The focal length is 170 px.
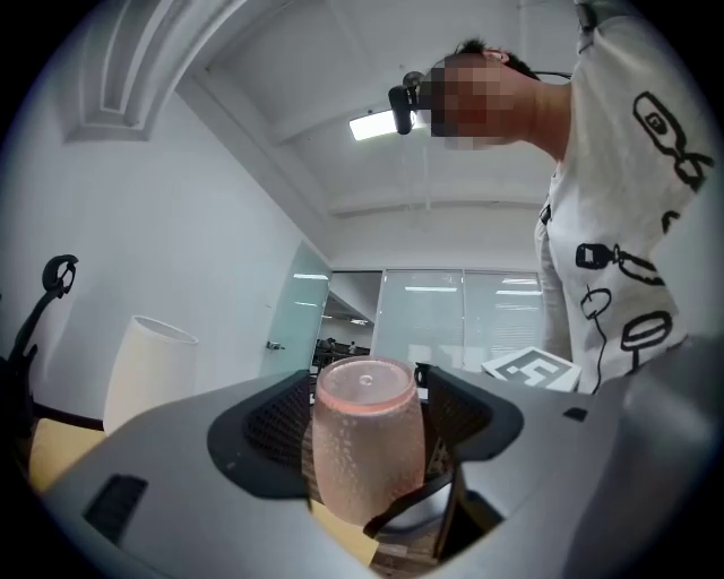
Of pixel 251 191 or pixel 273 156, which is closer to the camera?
pixel 251 191

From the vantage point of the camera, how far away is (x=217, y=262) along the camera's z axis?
47.10 inches

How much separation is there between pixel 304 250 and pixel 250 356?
1476 millimetres

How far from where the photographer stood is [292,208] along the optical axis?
7.128 feet

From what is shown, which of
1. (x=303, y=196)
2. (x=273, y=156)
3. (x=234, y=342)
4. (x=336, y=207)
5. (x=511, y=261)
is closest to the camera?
(x=234, y=342)

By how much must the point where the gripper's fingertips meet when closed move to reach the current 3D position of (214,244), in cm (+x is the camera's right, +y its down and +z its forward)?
(-129.0, -43.1, 104.3)

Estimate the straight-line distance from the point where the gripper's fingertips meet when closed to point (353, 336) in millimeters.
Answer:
4285

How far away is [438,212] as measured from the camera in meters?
2.585

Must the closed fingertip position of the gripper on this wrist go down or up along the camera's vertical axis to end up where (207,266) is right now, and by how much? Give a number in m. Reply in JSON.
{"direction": "up", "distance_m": 0.242}

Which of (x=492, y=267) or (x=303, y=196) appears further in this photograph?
(x=303, y=196)

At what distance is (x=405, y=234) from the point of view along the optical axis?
2625 mm

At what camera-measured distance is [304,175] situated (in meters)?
2.240

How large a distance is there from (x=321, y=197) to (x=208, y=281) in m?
2.220

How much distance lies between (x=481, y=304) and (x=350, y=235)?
234.1cm

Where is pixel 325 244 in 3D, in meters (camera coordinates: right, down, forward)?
(-0.698, -0.779, 2.906)

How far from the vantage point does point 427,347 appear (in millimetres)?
1933

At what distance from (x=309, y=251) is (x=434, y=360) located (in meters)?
2.171

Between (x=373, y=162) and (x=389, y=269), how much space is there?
5.108ft

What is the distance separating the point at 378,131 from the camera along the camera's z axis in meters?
1.151

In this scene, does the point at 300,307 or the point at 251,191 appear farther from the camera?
the point at 300,307

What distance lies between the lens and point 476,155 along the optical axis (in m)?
1.615

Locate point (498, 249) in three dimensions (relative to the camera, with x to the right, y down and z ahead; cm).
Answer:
(190.3, -56.8, 204.6)

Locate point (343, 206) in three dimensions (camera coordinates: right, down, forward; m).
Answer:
(-0.366, -1.401, 2.710)

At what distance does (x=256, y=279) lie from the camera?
158.2 cm

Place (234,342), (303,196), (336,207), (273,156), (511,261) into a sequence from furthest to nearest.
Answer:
(336,207) → (303,196) → (511,261) → (273,156) → (234,342)

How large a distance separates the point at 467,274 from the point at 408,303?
902 millimetres

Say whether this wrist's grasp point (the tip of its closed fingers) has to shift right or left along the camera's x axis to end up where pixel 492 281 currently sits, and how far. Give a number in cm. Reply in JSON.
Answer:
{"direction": "right", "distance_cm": 167.6}
